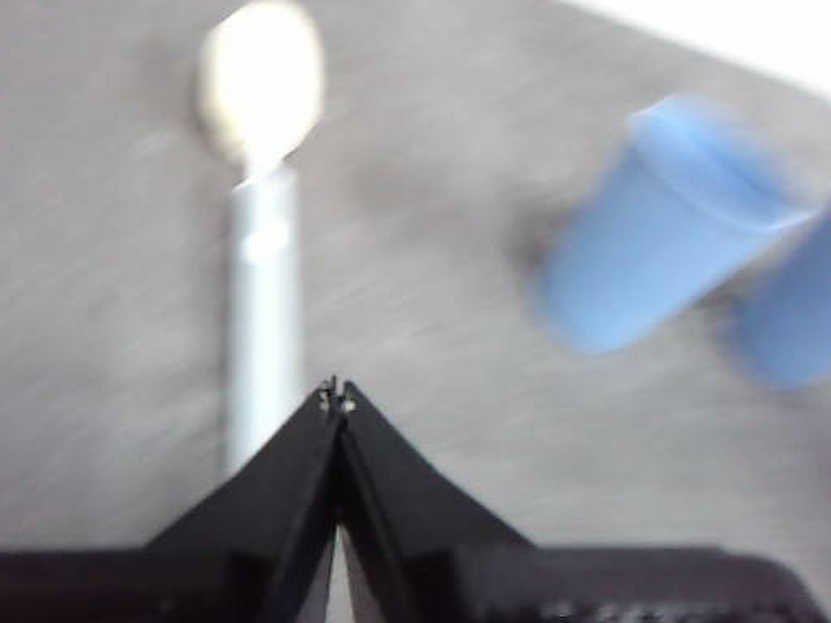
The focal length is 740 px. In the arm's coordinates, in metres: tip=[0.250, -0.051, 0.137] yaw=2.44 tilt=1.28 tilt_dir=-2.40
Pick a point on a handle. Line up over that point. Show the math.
Handle: pixel (267, 388)
Spot straight below the gripper: below the picture
Gap right in the picture ≈ 0.018 m
Gap up in the picture ≈ 0.101 m
Picture right, in the arm's axes = (cos(yaw), sin(yaw)) = (cos(2.44), sin(2.44)) = (-0.764, 0.645)
Picture up, in the arm's axes = (-sin(yaw), cos(yaw)) = (-0.645, -0.764)
Move = gap right * picture right + gap up * picture up = 0.018 * (-0.764, 0.645) + 0.101 * (-0.645, -0.764) = (-0.079, -0.066) m
New position = tip + move = (0.250, -0.051) + (-0.079, -0.066) = (0.171, -0.117) m
Distance to move = sqrt((-0.079)^2 + (-0.066)^2) = 0.103 m
Already lined up (within 0.02 m)? 0.103 >= 0.02, so no
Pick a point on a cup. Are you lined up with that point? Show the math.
Cup: pixel (692, 198)
Spot straight below the gripper: below the picture
Gap right in the picture ≈ 0.166 m
Gap up in the picture ≈ 0.173 m
Picture right, in the arm's axes = (cos(yaw), sin(yaw)) = (cos(2.44), sin(2.44)) = (-0.764, 0.645)
Picture up, in the arm's axes = (-sin(yaw), cos(yaw)) = (-0.645, -0.764)
Move = gap right * picture right + gap up * picture up = 0.166 * (-0.764, 0.645) + 0.173 * (-0.645, -0.764) = (-0.238, -0.025) m
New position = tip + move = (0.250, -0.051) + (-0.238, -0.025) = (0.012, -0.076) m
Distance to move = sqrt((-0.238)^2 + (-0.025)^2) = 0.239 m
Lined up (within 0.02 m)? 0.239 >= 0.02, so no
